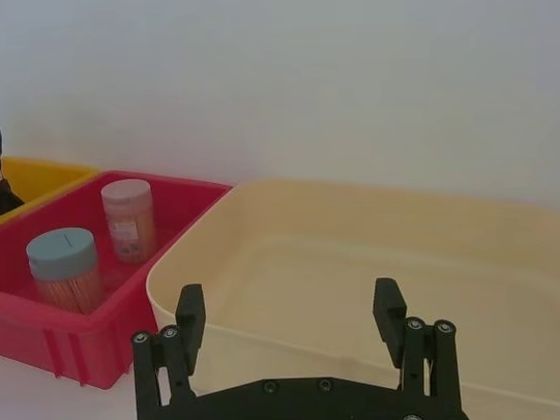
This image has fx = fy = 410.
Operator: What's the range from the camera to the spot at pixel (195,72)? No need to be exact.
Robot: 44 centimeters
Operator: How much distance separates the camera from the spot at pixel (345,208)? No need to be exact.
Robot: 45 centimeters
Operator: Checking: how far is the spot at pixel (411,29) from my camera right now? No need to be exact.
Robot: 37 centimeters
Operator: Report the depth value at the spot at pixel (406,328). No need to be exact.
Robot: 15 centimeters
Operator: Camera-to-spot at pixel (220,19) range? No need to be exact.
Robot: 41 centimeters
